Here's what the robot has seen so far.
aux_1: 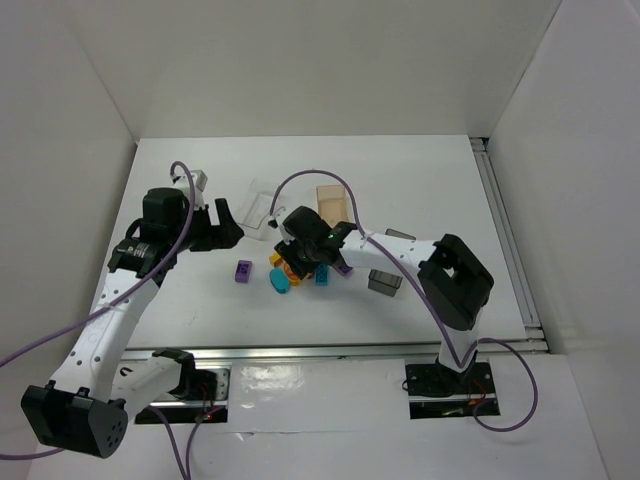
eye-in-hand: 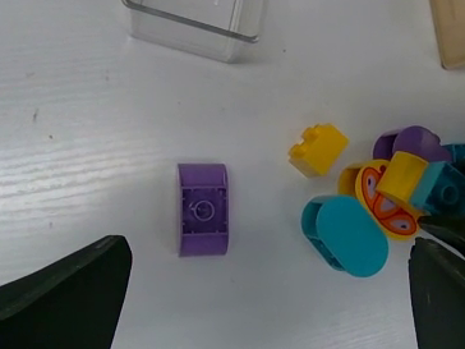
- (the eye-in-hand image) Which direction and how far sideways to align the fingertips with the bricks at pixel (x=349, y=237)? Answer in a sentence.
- That's 5.4cm to the right.
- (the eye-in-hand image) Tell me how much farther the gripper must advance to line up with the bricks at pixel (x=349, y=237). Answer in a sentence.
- That'd be 11.4cm.
